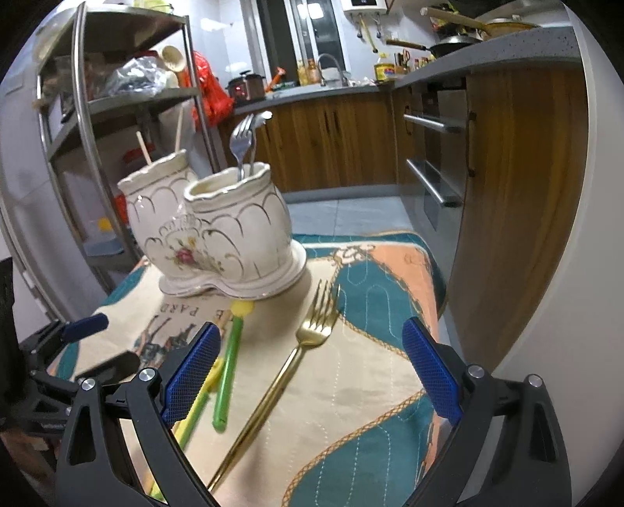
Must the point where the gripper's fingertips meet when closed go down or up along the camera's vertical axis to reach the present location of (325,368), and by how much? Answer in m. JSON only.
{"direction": "down", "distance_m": 0.044}

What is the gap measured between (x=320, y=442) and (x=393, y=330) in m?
0.10

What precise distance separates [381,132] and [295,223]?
2.672 ft

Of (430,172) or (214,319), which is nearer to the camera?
(214,319)

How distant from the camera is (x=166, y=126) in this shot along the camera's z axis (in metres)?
0.82

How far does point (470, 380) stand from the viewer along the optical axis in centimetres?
6.0

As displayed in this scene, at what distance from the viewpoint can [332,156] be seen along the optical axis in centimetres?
150.0

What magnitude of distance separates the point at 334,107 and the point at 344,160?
37.4cm

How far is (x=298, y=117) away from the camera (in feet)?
4.48

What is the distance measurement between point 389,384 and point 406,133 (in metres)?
1.23

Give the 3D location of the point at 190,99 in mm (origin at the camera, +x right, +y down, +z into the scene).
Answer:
(-513, -664, 749)

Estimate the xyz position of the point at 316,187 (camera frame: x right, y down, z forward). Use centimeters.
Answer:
(2.3, -49.6, 164.8)

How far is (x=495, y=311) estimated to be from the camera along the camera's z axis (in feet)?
1.20

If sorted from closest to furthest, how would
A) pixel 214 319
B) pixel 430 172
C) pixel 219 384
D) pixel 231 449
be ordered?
pixel 231 449 < pixel 219 384 < pixel 214 319 < pixel 430 172

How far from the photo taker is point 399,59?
126.1 cm

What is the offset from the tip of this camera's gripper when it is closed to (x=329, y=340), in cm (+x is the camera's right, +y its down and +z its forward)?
(1.2, 2.9, 5.2)

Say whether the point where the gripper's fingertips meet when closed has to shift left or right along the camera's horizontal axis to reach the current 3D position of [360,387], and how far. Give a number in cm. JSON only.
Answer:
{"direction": "right", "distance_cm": 3.1}

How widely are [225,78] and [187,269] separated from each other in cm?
201.4

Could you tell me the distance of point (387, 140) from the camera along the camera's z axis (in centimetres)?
137.1

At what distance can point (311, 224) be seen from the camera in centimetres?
146.1

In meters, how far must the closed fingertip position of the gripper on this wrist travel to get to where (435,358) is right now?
0.07

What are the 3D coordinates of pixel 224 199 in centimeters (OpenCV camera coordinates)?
(-6.5, -4.3, 16.5)

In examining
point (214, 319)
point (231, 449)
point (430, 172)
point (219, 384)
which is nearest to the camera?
point (231, 449)

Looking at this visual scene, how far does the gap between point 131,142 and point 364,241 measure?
111.6cm

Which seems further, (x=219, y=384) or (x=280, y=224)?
(x=280, y=224)

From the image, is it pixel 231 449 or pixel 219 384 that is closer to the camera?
pixel 231 449

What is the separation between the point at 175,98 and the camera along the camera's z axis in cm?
61.9
